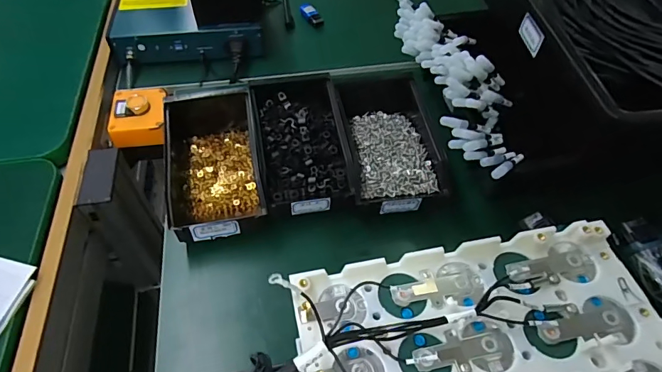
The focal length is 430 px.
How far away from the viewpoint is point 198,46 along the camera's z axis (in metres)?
0.640

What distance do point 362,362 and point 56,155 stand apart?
0.441m

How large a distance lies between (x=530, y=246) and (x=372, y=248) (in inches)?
7.76

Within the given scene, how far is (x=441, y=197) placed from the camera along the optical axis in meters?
0.474

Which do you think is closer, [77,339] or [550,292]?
[550,292]

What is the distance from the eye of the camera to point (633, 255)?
464 millimetres

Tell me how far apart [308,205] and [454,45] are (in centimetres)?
24.8

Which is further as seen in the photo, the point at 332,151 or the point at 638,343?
the point at 332,151

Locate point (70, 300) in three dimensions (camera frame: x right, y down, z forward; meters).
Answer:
(-0.269, 0.118, 0.424)

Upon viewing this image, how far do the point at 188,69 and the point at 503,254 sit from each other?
53.1cm

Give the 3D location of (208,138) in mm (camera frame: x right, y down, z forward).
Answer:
(-161, -62, 548)

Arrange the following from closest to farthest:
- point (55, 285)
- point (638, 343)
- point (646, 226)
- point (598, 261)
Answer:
point (638, 343) → point (598, 261) → point (55, 285) → point (646, 226)

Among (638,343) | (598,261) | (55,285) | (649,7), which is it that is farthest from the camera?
(649,7)

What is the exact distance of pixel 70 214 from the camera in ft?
1.477

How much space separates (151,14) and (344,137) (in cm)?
40.5

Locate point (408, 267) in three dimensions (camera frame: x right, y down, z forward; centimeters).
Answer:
(5.4, 5.8, 30.7)

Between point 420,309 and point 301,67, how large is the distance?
46.6 centimetres

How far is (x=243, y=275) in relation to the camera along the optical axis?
459 millimetres

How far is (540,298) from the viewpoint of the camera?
297mm

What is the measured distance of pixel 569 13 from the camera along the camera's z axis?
0.570 metres

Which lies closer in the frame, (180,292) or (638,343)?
(638,343)

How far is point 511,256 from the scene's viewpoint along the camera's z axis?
1.043 feet

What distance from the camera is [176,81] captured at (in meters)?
0.644
